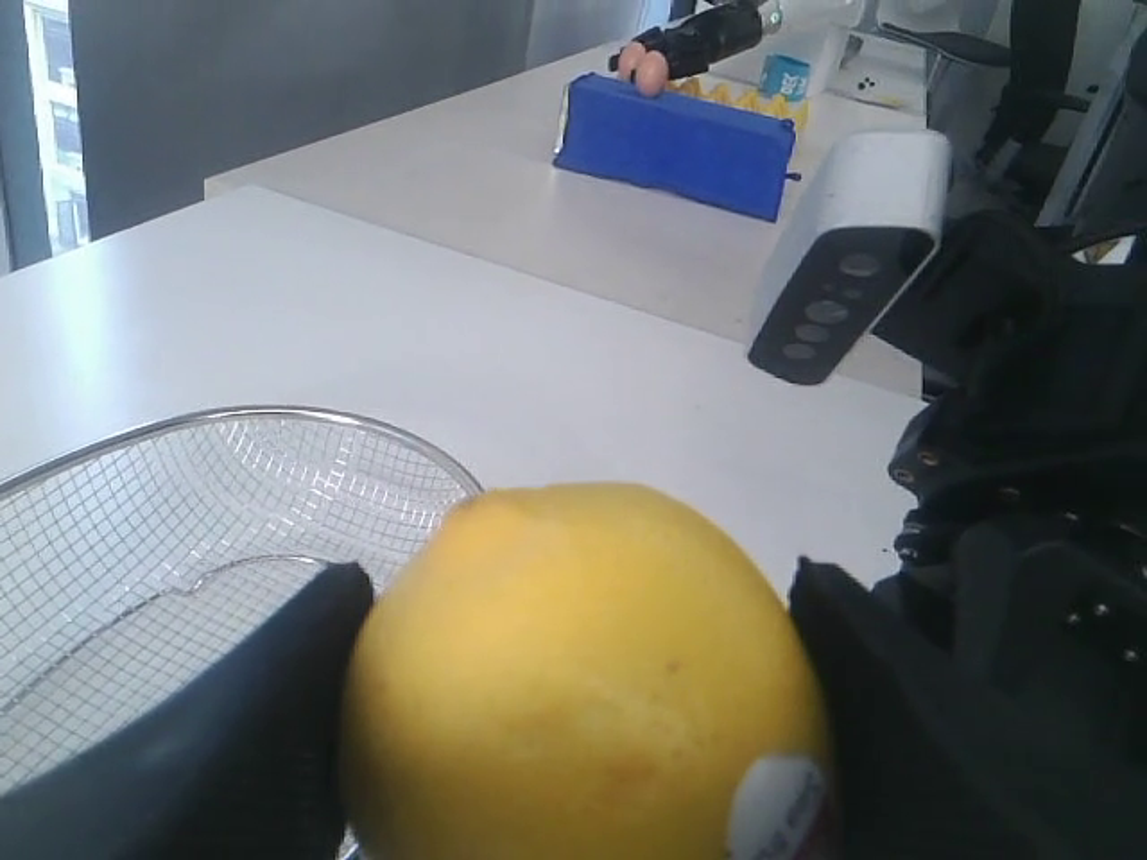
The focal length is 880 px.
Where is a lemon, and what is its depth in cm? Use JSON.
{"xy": [583, 674], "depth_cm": 8.8}
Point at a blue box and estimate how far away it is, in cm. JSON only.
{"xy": [678, 149], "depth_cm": 103.3}
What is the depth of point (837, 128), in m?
1.435
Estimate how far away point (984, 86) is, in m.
2.603
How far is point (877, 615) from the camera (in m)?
0.099
